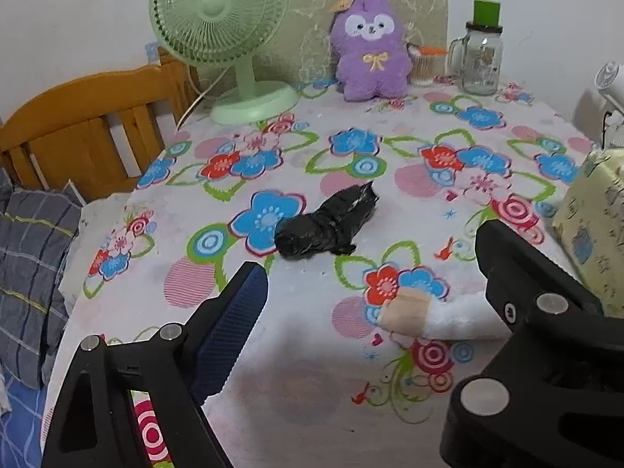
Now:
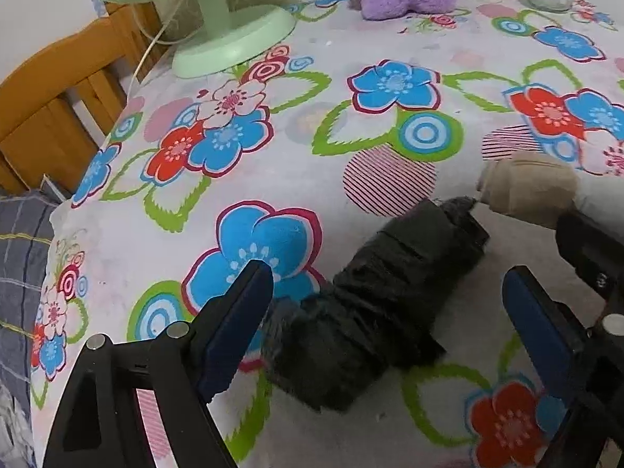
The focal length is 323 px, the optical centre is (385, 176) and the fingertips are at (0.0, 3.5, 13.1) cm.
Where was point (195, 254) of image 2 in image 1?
[237, 211]
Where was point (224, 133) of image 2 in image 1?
[253, 159]
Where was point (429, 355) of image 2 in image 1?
[348, 250]
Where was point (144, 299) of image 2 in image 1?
[201, 231]
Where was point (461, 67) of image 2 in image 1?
[397, 133]
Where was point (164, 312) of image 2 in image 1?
[215, 236]
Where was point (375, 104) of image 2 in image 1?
[342, 151]
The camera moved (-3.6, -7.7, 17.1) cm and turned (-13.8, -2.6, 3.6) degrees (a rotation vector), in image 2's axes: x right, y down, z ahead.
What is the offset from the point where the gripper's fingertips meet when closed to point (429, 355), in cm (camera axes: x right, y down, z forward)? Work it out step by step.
Match in image 1: (348, 250)
Lens distortion: too large to triangulate
Estimated depth ≈ 11.9 cm
Right of the camera ≈ 1.8 cm
Down from the camera ≈ 7.5 cm
Offset = (right, down, depth) - fingertips = (1.8, 7.5, 11.9) - (0.0, 3.5, 13.1) = (1.8, 4.0, -1.2) cm
Would closing now pinch that exact spot? no
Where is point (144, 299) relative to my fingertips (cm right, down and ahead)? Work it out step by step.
Match in image 1: (201, 231)
Lens distortion: too large to triangulate
Estimated depth ≈ 14.0 cm
Right of the camera ≈ -14.1 cm
Down from the camera ≈ 7.2 cm
Offset = (right, down, depth) - fingertips = (-14.1, 7.2, 14.0) - (0.0, 3.5, 13.1) = (-14.1, 3.7, 0.9) cm
Would closing now pinch that exact spot? no
